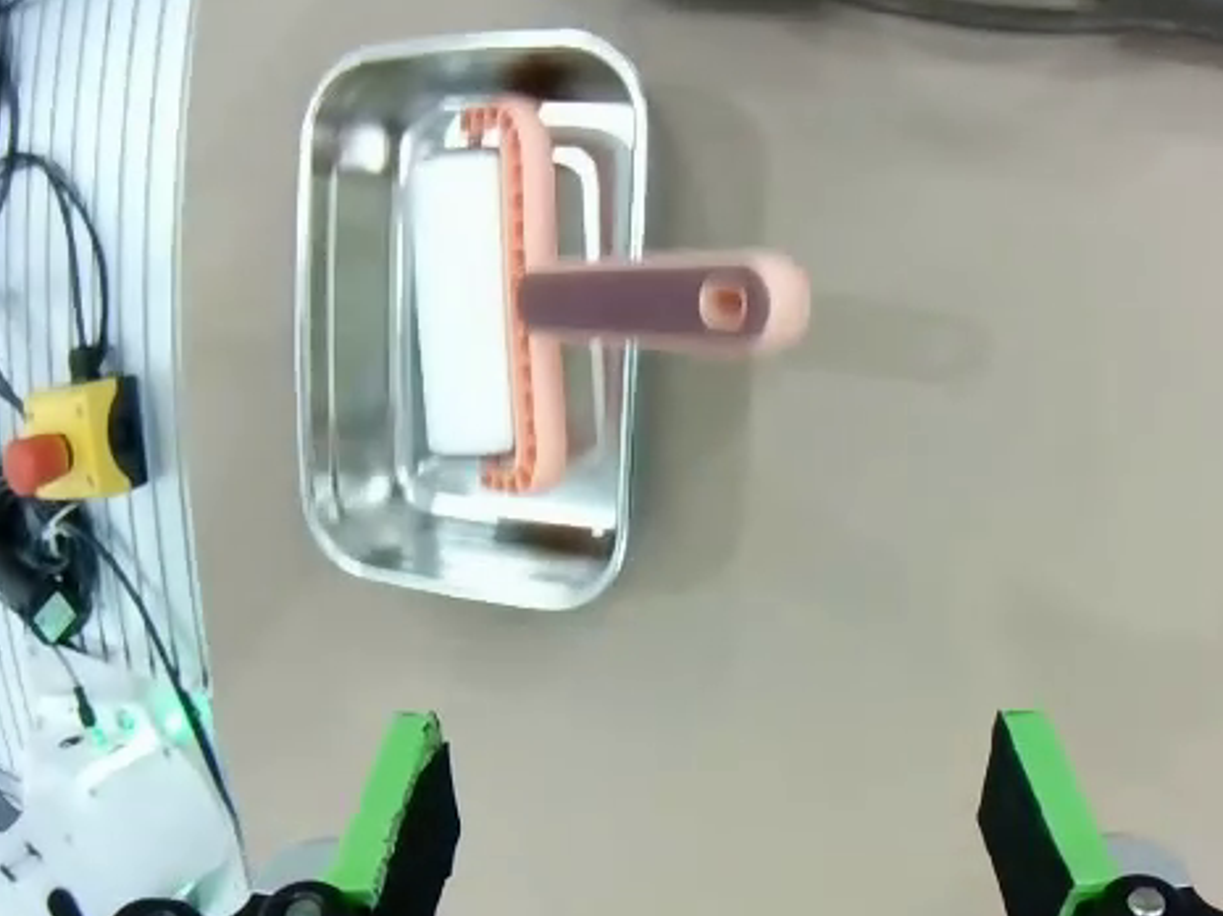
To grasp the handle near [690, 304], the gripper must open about 2.4 centimeters.
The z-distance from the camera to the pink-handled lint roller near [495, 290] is 30.5 centimeters.
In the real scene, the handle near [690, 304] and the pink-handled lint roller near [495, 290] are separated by 9.7 centimeters, point to point.
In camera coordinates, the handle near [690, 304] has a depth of 23.9 centimeters.
